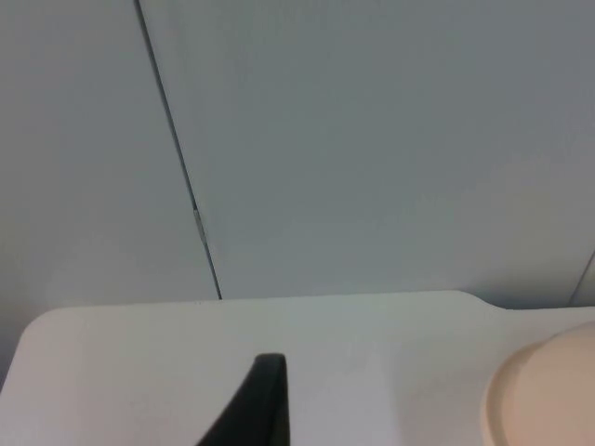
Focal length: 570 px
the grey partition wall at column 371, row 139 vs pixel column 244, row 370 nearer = the grey partition wall at column 371, row 139
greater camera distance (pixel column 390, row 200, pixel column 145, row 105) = pixel column 390, row 200
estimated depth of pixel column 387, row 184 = 0.511 metres
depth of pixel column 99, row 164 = 0.488 metres
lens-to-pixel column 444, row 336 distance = 0.592 metres
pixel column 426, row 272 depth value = 0.610 metres
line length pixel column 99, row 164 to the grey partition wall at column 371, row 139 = 0.230 metres
